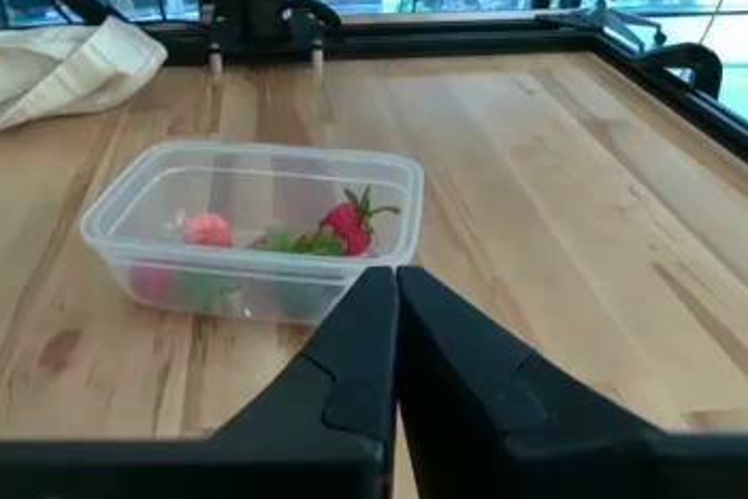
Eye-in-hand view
Estimate the distance from the camera to the container at x=271, y=186.

43.5 centimeters

Estimate the actual length of the container at x=271, y=186.

17.0 centimeters

